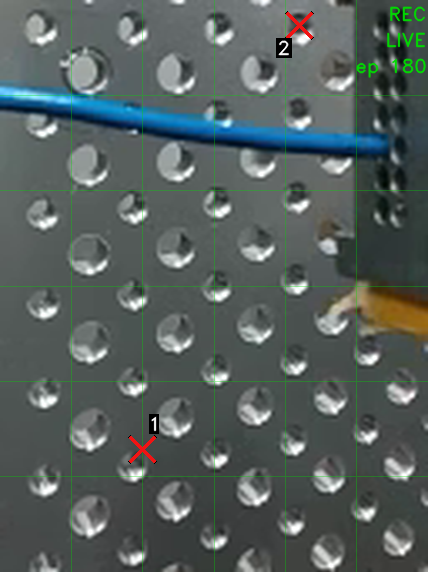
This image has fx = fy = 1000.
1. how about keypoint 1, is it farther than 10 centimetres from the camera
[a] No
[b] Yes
b
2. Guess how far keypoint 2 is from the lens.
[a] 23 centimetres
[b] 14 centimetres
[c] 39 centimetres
a
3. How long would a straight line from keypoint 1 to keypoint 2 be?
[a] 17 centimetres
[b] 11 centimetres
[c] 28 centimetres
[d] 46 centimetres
b
